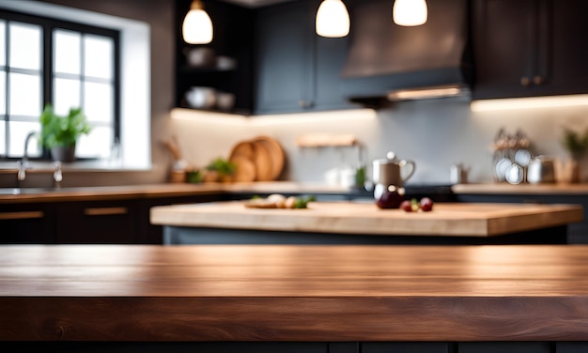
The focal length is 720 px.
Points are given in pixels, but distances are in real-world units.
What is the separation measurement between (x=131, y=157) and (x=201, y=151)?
767 millimetres

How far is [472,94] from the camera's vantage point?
213 inches

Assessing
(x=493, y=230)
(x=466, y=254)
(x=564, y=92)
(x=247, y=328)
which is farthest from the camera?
(x=564, y=92)

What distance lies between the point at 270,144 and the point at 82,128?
2061 mm

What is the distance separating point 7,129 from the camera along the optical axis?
504 cm

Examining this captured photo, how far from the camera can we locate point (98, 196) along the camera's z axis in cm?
457

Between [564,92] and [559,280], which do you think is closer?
[559,280]

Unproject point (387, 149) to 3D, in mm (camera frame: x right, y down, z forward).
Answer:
(804, -230, 6168)

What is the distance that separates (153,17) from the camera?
5809mm

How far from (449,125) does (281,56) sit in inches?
63.6

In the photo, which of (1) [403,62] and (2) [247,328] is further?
(1) [403,62]

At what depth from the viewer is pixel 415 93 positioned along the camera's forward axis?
5816 millimetres

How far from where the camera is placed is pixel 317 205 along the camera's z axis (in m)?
3.56

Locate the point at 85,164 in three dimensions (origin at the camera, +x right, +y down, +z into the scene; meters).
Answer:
(-1.62, -0.09, 5.58)

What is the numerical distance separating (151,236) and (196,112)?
161 centimetres

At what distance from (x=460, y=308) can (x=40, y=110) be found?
4.66m

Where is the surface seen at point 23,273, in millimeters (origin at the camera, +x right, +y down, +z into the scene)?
(-535, 192, 1420)

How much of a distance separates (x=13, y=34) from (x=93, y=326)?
14.4 feet

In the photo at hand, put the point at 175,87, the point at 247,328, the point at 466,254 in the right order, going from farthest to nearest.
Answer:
1. the point at 175,87
2. the point at 466,254
3. the point at 247,328

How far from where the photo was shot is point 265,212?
3.06 m

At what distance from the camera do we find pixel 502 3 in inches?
205

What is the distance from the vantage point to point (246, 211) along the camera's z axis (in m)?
3.14

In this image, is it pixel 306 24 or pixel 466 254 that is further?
pixel 306 24
